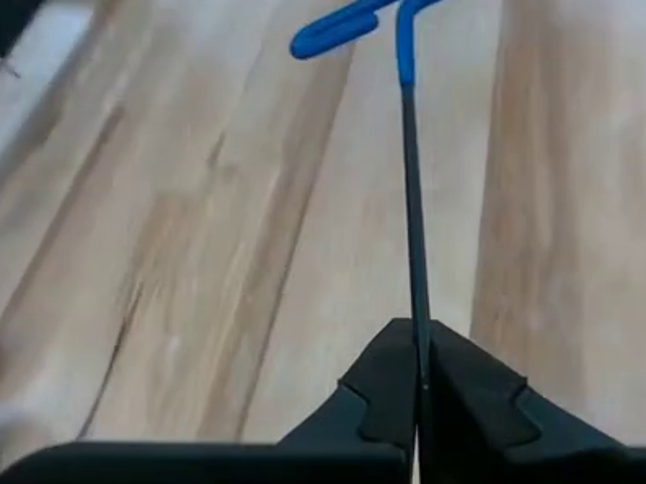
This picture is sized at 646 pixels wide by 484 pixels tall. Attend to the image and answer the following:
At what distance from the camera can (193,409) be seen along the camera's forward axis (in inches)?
7.33

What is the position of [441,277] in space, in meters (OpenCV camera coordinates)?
(0.039, 0.012, 0.172)

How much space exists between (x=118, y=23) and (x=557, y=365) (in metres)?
0.37

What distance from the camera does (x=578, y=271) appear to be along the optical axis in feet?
0.51

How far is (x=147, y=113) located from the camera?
0.30 metres

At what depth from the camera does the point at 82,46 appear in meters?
0.39

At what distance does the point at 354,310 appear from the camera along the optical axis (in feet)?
0.59

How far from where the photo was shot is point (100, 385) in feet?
0.69

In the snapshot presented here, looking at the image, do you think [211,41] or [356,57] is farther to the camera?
[211,41]

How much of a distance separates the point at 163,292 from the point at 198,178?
0.06 m

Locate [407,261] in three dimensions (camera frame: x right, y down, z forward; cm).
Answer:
(2.9, 0.7, 18.1)

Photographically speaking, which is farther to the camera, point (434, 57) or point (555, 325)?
point (434, 57)

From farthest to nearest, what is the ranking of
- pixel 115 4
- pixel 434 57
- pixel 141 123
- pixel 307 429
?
pixel 115 4 → pixel 141 123 → pixel 434 57 → pixel 307 429

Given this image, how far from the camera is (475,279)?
0.548ft

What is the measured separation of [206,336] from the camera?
0.20m

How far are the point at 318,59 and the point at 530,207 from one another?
14.1cm

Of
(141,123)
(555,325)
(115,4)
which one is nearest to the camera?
(555,325)

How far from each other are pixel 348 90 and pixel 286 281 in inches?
3.85

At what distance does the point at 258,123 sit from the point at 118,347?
4.66 inches

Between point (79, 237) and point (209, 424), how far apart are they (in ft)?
0.44

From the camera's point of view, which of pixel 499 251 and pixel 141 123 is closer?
pixel 499 251

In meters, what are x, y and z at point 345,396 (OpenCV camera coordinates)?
(0.003, 0.021, 0.071)

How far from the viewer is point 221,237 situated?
0.23m
